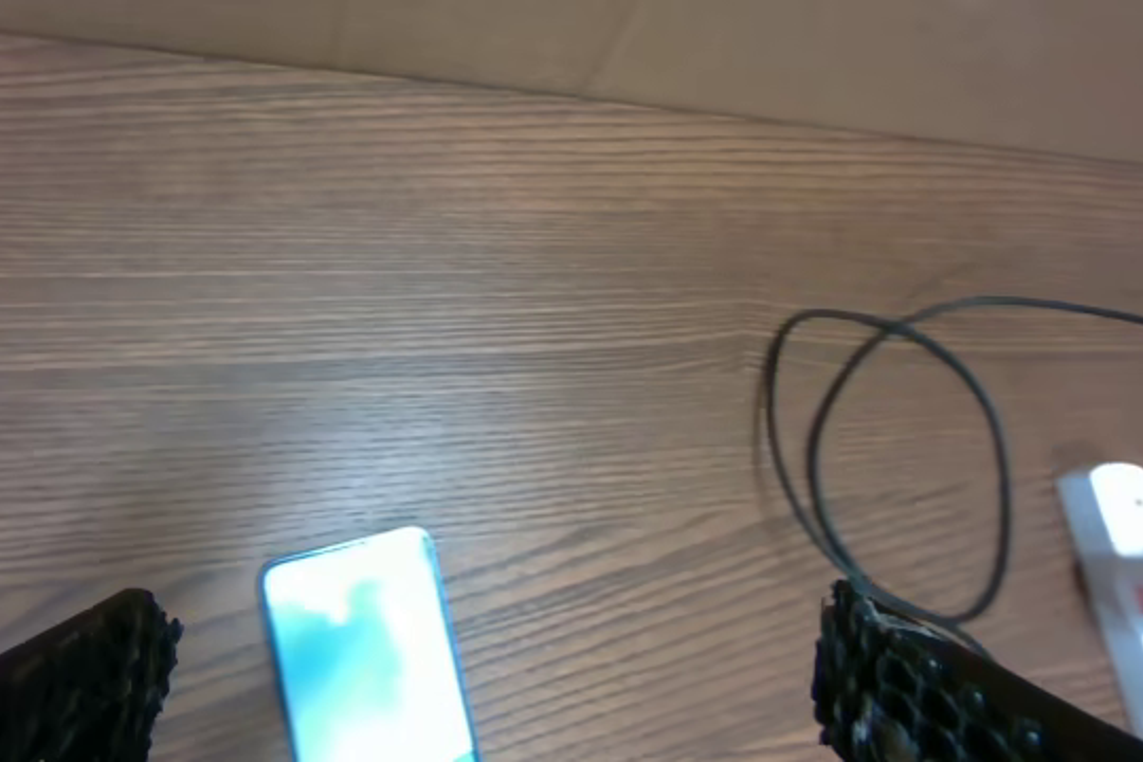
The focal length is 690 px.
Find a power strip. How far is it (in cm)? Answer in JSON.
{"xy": [1108, 494], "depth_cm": 45.1}
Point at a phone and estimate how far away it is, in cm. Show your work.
Location: (352, 595)
Edge pixels: (279, 679), (450, 642)
Apparent span = sqrt((450 - 279)^2 + (679 - 642)^2) = 175 px
Real span ≈ 7.4 cm
Depth = focal length * real span / apparent span = 690 * 7.4 / 175 = 29.2 cm
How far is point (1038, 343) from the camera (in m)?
0.503
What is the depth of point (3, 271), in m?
0.299
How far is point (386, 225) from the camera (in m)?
0.361
